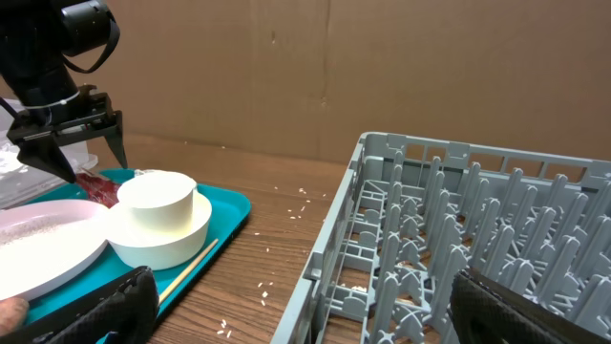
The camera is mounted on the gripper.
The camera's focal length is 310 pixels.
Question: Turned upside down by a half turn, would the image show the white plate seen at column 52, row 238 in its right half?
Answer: Yes.

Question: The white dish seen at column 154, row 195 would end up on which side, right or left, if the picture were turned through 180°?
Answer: Right.

